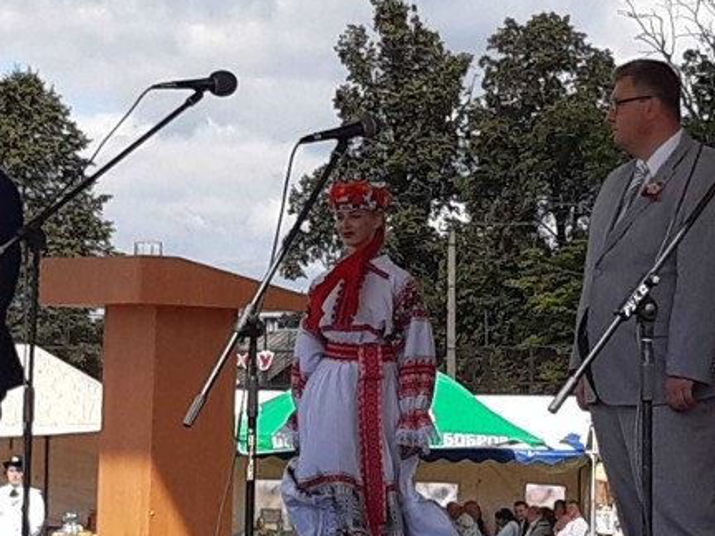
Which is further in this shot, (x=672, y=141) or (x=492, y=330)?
(x=492, y=330)

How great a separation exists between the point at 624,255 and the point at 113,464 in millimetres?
1483

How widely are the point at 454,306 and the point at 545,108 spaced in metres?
9.46

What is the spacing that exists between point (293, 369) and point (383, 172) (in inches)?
1471

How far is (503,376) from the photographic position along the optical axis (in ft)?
127

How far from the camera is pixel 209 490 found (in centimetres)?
433

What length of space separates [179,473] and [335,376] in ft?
5.46

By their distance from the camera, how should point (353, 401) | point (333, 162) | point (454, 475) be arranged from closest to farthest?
point (333, 162) < point (353, 401) < point (454, 475)

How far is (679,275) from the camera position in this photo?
4.34 m

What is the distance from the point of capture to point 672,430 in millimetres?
4357

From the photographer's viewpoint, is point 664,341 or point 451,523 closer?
point 664,341

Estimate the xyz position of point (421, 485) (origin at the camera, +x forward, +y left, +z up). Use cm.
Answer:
(2116, -82, -279)

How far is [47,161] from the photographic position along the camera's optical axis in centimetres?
4173

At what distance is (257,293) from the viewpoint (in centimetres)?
415

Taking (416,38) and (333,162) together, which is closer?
(333,162)

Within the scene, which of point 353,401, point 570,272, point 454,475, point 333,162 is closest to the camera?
point 333,162

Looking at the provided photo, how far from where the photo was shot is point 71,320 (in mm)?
41359

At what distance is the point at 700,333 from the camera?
427 centimetres

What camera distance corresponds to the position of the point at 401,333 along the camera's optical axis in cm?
587

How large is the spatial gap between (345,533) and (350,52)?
1589 inches

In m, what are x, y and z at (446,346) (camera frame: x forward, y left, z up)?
(39.64, -2.12, -1.89)

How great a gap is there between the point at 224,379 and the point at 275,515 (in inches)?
613

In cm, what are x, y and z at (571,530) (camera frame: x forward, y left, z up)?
(1761, -228, -279)
